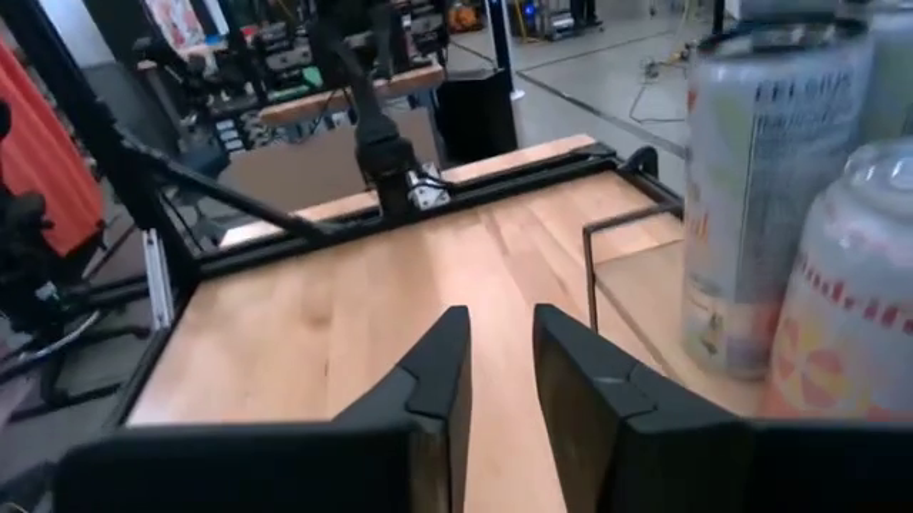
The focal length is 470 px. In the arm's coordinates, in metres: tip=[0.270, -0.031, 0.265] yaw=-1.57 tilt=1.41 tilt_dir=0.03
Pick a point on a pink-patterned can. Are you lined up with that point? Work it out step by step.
Pink-patterned can: at (856, 314)
Where the gripper would land, going straight down: below the image
Error right in the image ≈ 0.099 m
Error up in the image ≈ 0.020 m
Image right, in the arm's axes = (cos(yaw), sin(yaw)) = (cos(-1.57), sin(-1.57)) = (0.001, -1.000)
Image up, in the arm's axes = (-sin(yaw), cos(yaw)) = (1.000, 0.001)
Move = error right × image right + error up × image up = 0.099 × (0.001, -1.000) + 0.020 × (1.000, 0.001) = (0.020, -0.099) m
Target = tip + move = (0.270, -0.031) + (0.020, -0.099) = (0.290, -0.130) m
Length of the move = √(0.020² + (-0.099)²) = 0.101 m
Lined up (within 0.02 m)? 0.101 ≥ 0.02, so no
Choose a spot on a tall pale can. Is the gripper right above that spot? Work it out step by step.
Tall pale can: at (765, 200)
Where the gripper would land, going straight down: below the image
Error right in the image ≈ 0.104 m
Error up in the image ≈ 0.076 m
Image right, in the arm's axes = (cos(yaw), sin(yaw)) = (cos(-1.57), sin(-1.57)) = (0.001, -1.000)
Image up, in the arm's axes = (-sin(yaw), cos(yaw)) = (1.000, 0.001)
Move = error right × image right + error up × image up = 0.104 × (0.001, -1.000) + 0.076 × (1.000, 0.001) = (0.076, -0.104) m
Target = tip + move = (0.270, -0.031) + (0.076, -0.104) = (0.346, -0.135) m
Length of the move = √(0.076² + (-0.104)²) = 0.129 m
Lined up (within 0.02 m)? 0.129 ≥ 0.02, so no
